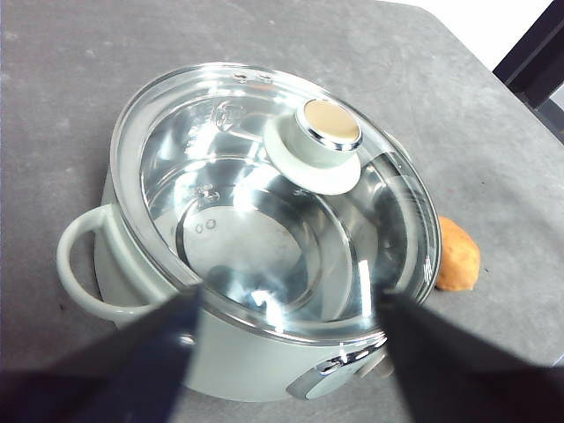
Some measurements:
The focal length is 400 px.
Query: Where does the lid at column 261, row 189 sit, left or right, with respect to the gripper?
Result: left
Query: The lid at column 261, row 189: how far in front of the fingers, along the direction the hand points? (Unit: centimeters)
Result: 25.4 cm
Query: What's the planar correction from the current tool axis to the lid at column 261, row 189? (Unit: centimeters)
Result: left by 2.7 cm and down by 4.3 cm
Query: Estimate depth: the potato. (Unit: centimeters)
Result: 45.3 cm
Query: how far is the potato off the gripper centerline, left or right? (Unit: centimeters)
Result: right by 19.2 cm
